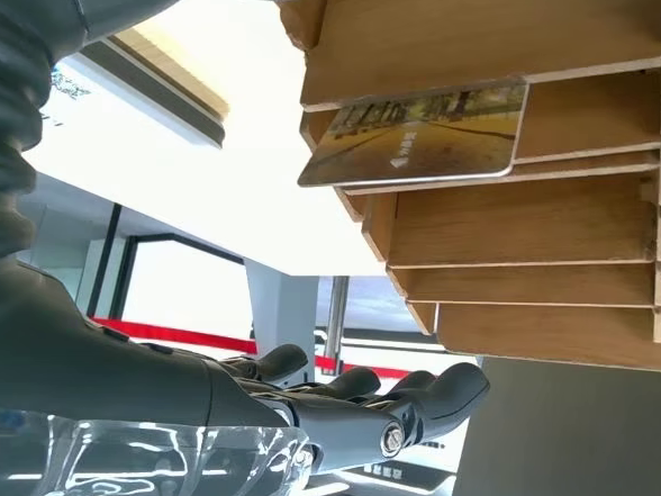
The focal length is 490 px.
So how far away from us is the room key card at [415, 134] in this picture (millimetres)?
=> Roughly 121 millimetres from the viewpoint.
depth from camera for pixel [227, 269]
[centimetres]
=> 406.2 centimetres from the camera.
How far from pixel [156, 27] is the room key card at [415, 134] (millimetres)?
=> Around 196 millimetres.
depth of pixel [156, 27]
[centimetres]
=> Close to 25.8 centimetres.
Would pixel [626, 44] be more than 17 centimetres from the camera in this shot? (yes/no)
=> No
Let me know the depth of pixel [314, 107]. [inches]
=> I'd estimate 5.8 inches.
